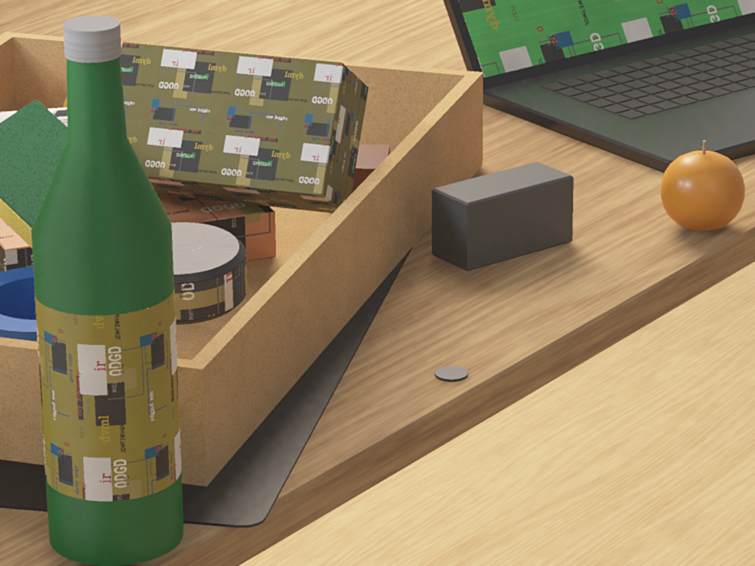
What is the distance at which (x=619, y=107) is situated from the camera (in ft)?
7.45

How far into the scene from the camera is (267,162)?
75.50 inches

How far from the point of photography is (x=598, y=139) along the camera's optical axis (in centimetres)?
221.0

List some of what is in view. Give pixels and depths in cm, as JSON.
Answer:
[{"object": "box", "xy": [244, 125], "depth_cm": 192.7}, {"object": "coin", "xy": [451, 373], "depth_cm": 179.6}]

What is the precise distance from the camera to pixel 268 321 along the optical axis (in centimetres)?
172.1

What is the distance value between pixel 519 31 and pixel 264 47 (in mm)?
254

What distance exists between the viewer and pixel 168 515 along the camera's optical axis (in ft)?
5.12

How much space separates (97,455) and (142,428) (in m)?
0.03

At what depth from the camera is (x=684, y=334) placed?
4259mm

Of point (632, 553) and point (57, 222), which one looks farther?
point (632, 553)

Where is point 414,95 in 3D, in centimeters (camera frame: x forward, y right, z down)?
(216.1, 2.8, -14.5)

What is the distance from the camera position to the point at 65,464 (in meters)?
1.54

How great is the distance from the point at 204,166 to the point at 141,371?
0.43 meters

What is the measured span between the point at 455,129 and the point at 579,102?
0.23m

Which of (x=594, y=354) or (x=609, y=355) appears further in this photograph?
(x=609, y=355)

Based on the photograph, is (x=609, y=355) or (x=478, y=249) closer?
(x=478, y=249)

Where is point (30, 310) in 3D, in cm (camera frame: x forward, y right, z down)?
(182.9, -22.7, 1.8)

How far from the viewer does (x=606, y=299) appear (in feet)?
6.29
